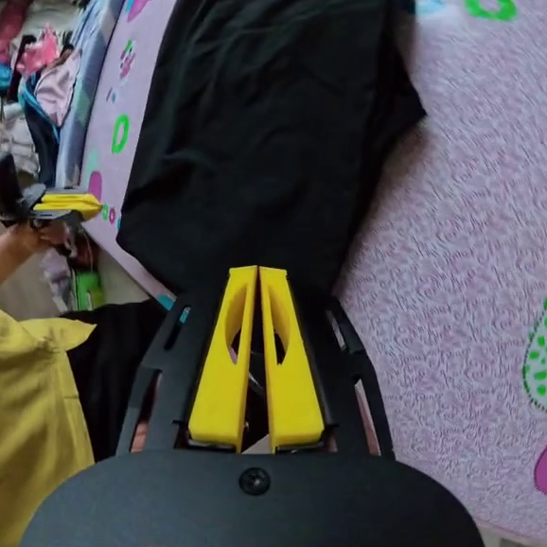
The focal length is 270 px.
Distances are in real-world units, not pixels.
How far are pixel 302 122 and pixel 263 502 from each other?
204mm

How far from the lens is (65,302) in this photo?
2092 millimetres

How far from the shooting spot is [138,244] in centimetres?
29.4

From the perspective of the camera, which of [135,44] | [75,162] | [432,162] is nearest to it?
[432,162]

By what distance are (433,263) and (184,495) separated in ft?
0.539

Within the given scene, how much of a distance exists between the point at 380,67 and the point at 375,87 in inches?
0.63

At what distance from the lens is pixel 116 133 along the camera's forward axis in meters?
0.419

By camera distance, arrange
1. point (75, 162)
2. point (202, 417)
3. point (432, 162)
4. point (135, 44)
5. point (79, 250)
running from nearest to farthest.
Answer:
point (202, 417)
point (432, 162)
point (135, 44)
point (75, 162)
point (79, 250)

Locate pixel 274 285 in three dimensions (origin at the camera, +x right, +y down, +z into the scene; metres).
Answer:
(0.001, 0.005, 0.107)

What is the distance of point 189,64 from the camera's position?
22.3 centimetres

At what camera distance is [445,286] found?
143 millimetres

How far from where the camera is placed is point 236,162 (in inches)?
8.57

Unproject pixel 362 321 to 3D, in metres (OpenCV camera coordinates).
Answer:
(0.062, 0.032, 0.177)

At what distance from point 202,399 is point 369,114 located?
0.174 meters

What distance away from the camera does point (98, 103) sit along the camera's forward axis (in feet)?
1.698

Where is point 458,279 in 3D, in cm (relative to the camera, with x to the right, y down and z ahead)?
(11.0, 0.3, 13.8)

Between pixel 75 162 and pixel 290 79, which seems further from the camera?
pixel 75 162

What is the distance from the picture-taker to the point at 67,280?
1.999 meters

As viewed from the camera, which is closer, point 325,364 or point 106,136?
point 325,364

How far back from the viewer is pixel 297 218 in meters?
0.186

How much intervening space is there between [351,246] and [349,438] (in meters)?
0.138

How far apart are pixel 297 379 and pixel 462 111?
0.176m

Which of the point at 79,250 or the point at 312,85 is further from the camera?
the point at 79,250
